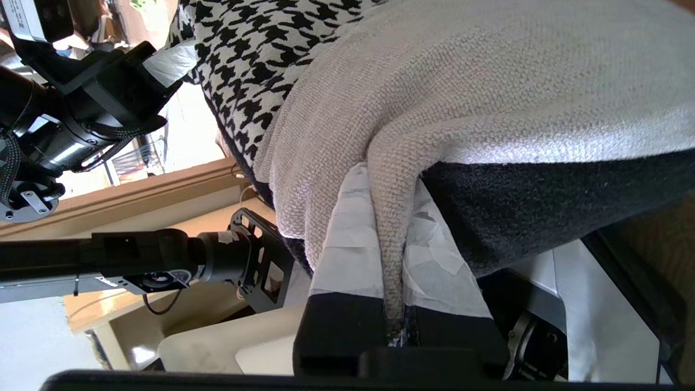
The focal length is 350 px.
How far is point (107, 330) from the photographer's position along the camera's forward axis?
1206 mm

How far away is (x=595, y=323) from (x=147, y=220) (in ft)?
5.689

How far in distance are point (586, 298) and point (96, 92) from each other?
0.525 meters

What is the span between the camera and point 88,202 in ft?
4.895

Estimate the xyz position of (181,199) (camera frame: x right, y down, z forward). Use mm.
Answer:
(-828, 13, 1729)

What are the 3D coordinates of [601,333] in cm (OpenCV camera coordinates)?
(27.4, 14.9, 37.7)

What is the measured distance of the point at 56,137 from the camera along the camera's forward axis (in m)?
0.326

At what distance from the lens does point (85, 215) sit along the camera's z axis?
1.472 m

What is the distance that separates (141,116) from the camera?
322 mm

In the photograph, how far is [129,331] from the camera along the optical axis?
138.6cm

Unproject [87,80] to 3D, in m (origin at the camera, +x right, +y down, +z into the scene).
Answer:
(-0.224, -0.099, 0.299)

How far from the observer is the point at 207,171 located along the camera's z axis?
1.821m

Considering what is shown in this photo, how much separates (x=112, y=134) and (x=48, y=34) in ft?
0.295

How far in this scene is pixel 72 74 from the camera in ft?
0.999

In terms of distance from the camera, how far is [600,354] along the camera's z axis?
381mm
